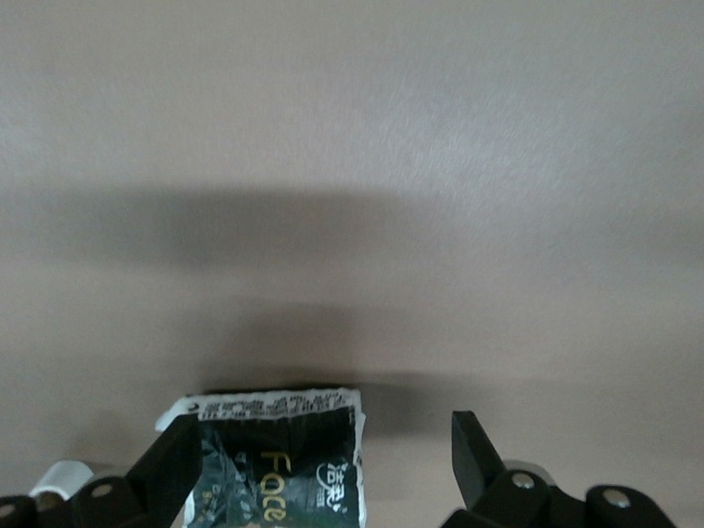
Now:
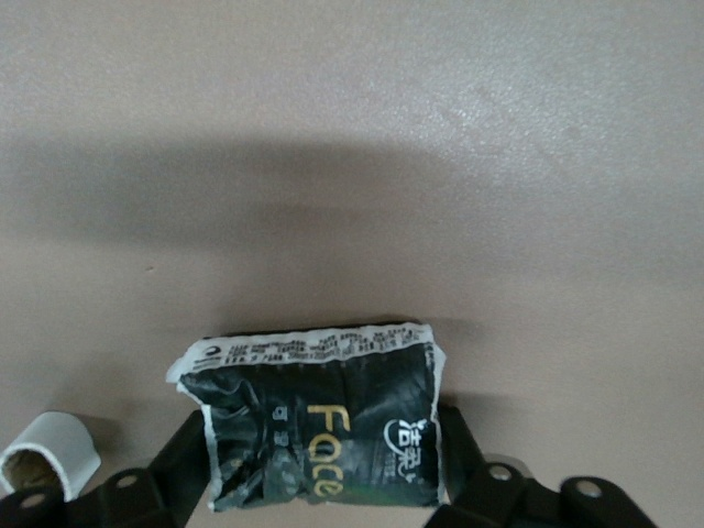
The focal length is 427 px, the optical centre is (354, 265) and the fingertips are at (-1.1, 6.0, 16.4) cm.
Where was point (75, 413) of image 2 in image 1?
[84, 460]
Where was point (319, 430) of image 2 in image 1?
[268, 470]
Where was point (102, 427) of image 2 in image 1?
[104, 471]
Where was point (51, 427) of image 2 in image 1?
[65, 472]
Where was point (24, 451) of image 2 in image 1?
[45, 493]
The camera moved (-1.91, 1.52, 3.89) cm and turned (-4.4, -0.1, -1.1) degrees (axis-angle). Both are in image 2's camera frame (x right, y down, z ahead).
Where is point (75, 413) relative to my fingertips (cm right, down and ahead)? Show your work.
Match in image 1: (84, 460)
Lens distortion: small
Without the rotation = (84, 460) rotated by (4.4, 0.1, 1.1) degrees = (90, 416)
Shift in x = 90 - 75 = 15 px
Pixels from centre = 90 - 354 = -264 px
Depth = (focal length * move right - pixels from centre * move ahead) / shift = (427 * (-1.91) - (-264) * 3.89) / 15 = (-815.57 - (-1026.96)) / 15 = 211.39 / 15 = 14.1 cm
Right of the camera ≈ -9.4 cm
Down from the camera ≈ 4.9 cm
From the fingertips = (right, down, depth) - fingertips = (-9.4, 4.9, 14.1) - (-1.1, 6.0, 16.4) = (-8.3, -1.1, -2.3) cm
Is that point where the fingertips would close? no
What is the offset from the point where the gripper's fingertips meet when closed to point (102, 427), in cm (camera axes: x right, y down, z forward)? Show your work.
Match in image 1: (104, 471)
Lens distortion: small, but the point shifts too little to triangulate reliably
Estimated depth ≈ 15.3 cm
Right of the camera = (x - centre x) * depth / focal length = (102 - 354) * 15.3 / 427 = -9.0 cm
Down from the camera = (y - centre y) * depth / focal length = (427 - 265) * 15.3 / 427 = 5.8 cm
From the fingertips = (right, down, depth) - fingertips = (-9.0, 5.8, 15.3) - (-1.1, 6.0, 16.4) = (-7.9, -0.2, -1.1) cm
Is that point where the fingertips would close? no
